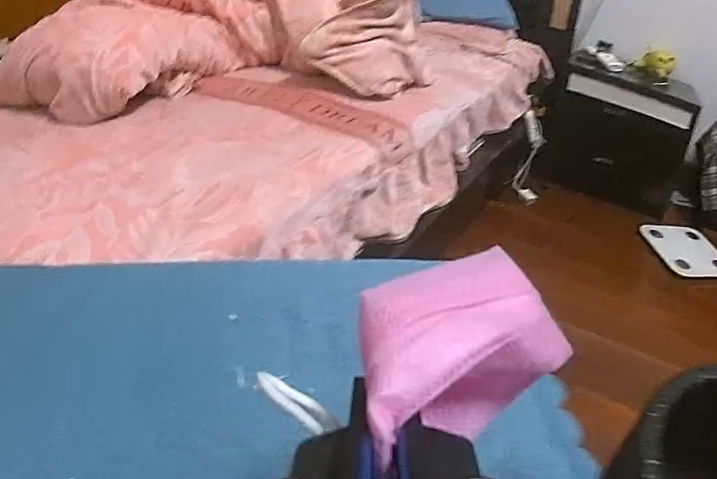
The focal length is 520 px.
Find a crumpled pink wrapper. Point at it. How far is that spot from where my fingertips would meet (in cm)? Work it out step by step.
Where the fingertips would meet: at (381, 405), depth ≈ 13.1 cm
Crumpled pink wrapper: at (452, 348), depth ≈ 11.7 cm
Ahead = object depth - fingertip depth = 11.7 - 13.1 = -1.4 cm
Right of the fingertips ≈ 1.6 cm
Down from the fingertips ≈ -1.7 cm
Straight-line distance = sqrt(ahead^2 + right^2 + down^2) = sqrt((-1.4)^2 + 1.6^2 + (-1.7)^2) = 2.7 cm
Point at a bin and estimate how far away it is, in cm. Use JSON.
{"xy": [676, 433], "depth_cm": 36.1}
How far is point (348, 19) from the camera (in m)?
1.006
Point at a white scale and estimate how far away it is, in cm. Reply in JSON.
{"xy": [689, 251], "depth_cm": 157.3}
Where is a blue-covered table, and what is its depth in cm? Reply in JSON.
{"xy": [84, 433], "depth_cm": 30.3}
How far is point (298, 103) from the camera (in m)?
0.996
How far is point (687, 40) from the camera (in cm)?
167.2
